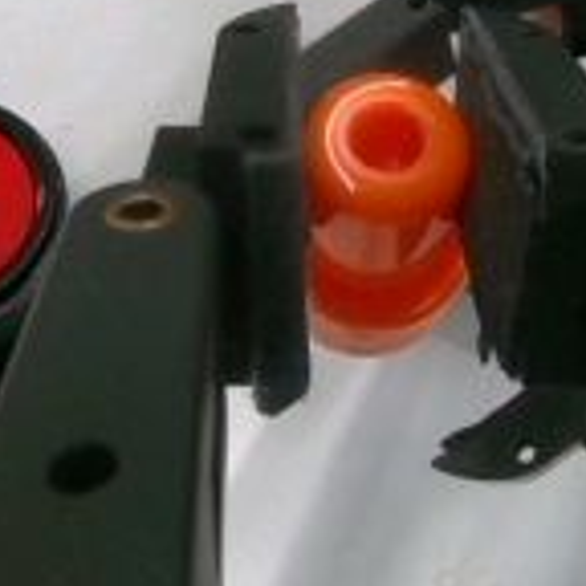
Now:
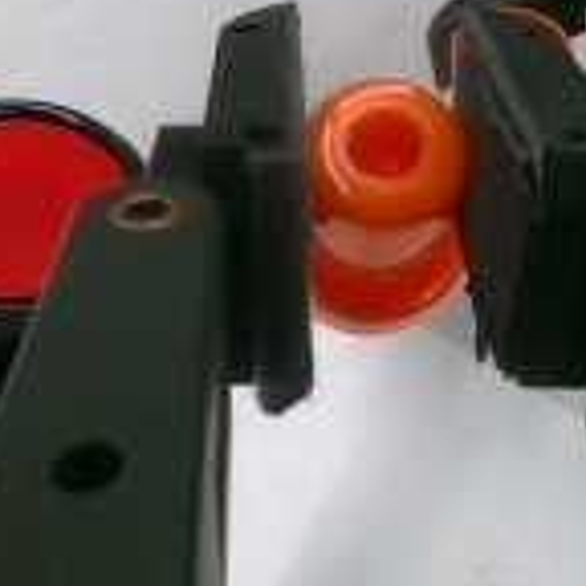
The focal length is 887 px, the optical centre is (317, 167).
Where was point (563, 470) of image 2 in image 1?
hidden
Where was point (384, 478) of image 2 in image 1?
[326, 481]
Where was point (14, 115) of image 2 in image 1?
out of view
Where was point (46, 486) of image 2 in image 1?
on the gripper
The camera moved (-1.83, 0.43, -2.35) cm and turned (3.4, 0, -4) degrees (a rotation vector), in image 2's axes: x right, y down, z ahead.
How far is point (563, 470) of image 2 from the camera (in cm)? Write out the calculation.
In image 1: hidden, so can't triangulate
Estimated depth ≈ 21.3 cm
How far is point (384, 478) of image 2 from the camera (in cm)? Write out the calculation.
In image 1: (326, 481)
Lens distortion: small
With the camera's turn undone = (326, 481) rotated by (-3.4, 0, 4) degrees = (302, 541)
Shift in x = 302 - 384 = -82 px
Pixels from centre = 302 - 317 = -15 px
Depth = (focal length * move right - pixels from centre * move ahead) / shift = (887 * (-1.83) - (-15) * (-2.35)) / (-82) = (-1623.21 - 35.25) / (-82) = -1658.46 / (-82) = 20.2 cm
